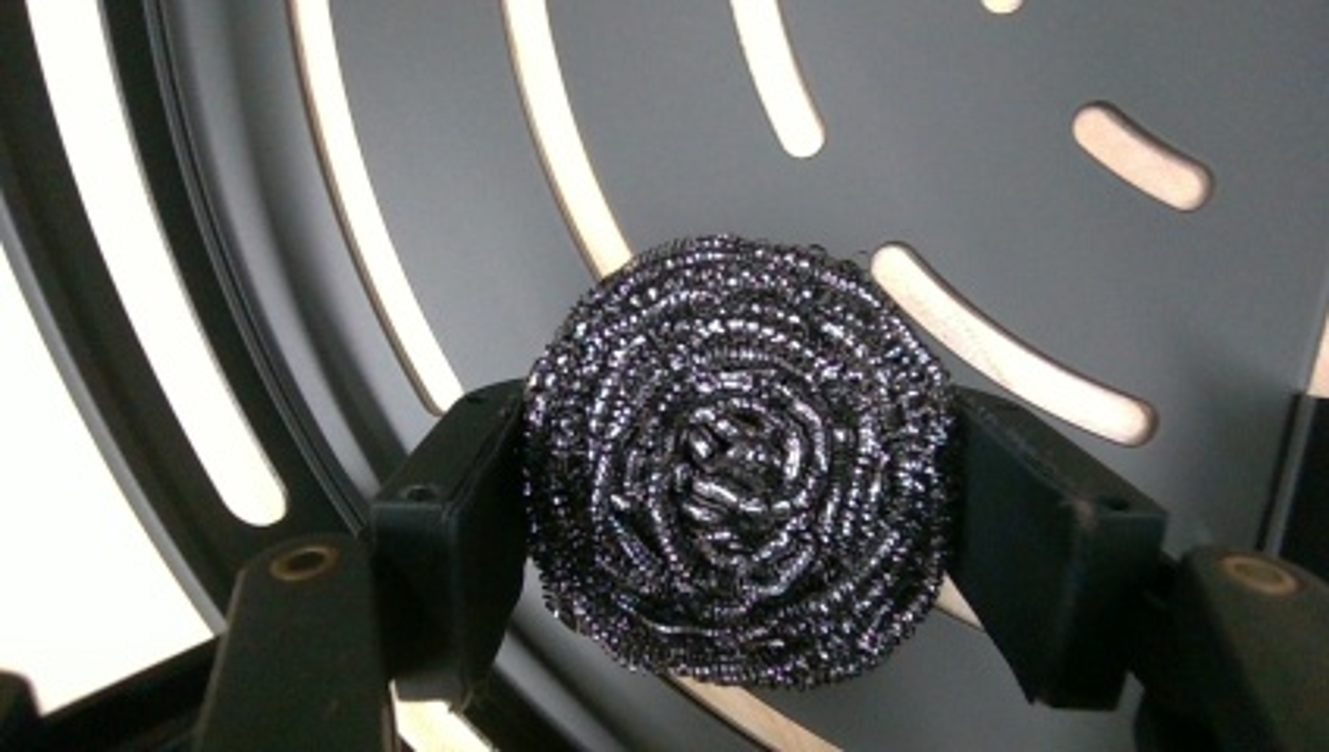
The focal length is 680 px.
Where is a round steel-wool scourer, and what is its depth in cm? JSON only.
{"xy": [741, 415], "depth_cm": 7.0}
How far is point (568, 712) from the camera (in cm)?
13.4
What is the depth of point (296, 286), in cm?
13.0
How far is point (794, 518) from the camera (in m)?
0.07
